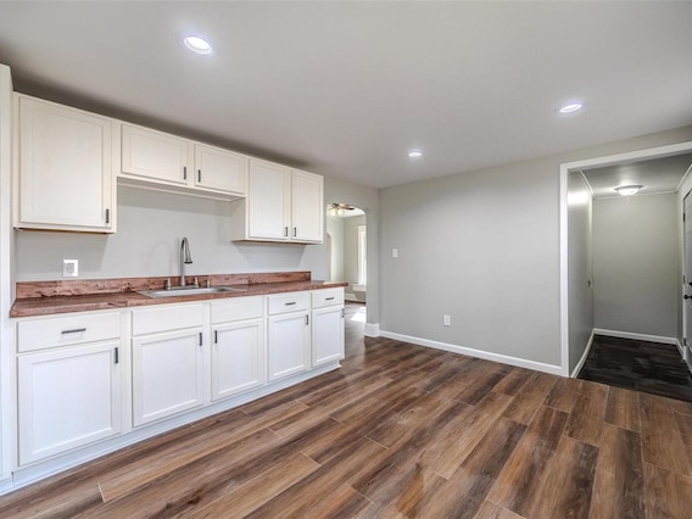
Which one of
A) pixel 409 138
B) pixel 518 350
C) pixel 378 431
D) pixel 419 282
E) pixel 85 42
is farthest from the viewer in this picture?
pixel 419 282

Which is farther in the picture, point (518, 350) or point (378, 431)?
point (518, 350)

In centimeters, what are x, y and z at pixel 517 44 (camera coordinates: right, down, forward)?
(89, -111, 158)

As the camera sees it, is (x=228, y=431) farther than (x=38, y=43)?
Yes

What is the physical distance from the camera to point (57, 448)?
72.5 inches

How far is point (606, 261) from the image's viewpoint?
17.4ft

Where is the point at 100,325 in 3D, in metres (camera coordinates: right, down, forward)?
(-1.49, 0.41, 1.98)

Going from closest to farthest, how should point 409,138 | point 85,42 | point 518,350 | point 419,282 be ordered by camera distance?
point 85,42
point 409,138
point 518,350
point 419,282

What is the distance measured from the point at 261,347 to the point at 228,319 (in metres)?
0.41

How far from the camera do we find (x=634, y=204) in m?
5.02

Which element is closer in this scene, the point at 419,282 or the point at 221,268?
the point at 221,268

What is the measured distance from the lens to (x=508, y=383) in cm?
303

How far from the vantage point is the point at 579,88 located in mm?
1964

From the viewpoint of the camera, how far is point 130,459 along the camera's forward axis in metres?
1.98

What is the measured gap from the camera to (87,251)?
2.41m

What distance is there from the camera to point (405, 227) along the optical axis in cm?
461

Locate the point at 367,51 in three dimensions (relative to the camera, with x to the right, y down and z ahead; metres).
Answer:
(0.12, -1.11, 1.68)

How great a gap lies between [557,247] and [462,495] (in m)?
2.64

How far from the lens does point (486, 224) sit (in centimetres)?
376

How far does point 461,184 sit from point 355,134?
1.86 metres

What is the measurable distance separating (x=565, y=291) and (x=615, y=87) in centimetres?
196

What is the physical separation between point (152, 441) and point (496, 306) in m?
3.51

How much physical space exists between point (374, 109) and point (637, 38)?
1.48 m
